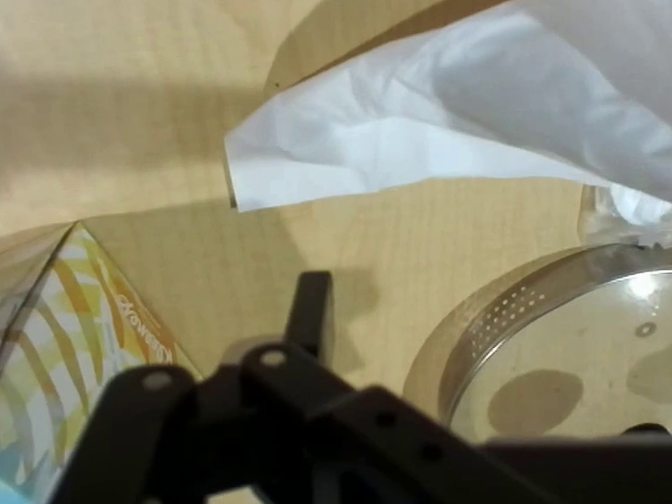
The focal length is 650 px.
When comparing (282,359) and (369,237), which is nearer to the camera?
(282,359)

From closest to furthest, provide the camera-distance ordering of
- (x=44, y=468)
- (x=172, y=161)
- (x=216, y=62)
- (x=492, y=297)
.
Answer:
(x=44, y=468)
(x=216, y=62)
(x=172, y=161)
(x=492, y=297)

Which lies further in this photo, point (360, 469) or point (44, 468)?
point (44, 468)

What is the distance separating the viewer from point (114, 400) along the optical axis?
10.5 centimetres

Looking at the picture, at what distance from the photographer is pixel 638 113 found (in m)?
0.208

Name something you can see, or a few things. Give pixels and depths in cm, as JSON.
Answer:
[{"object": "lid", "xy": [566, 346], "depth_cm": 37.2}, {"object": "pack", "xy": [637, 216], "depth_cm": 31.2}, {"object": "tissue", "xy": [530, 96], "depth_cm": 22.4}]

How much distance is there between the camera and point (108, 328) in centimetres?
28.0

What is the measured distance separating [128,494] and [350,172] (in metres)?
0.191

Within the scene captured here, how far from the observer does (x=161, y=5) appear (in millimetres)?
252

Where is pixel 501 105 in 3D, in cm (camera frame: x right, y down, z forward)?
(5.9, -5.3, 23.0)

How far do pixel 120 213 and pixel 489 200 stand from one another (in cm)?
17.0

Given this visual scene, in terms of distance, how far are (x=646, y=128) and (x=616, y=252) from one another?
0.134 meters

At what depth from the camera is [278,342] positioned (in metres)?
0.121

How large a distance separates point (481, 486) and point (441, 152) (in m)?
0.196

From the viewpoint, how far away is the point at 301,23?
26.0 centimetres

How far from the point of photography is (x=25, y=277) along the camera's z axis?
266mm

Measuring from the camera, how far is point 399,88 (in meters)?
0.240

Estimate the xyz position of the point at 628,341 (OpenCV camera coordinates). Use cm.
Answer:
(17.3, 5.3, 37.6)
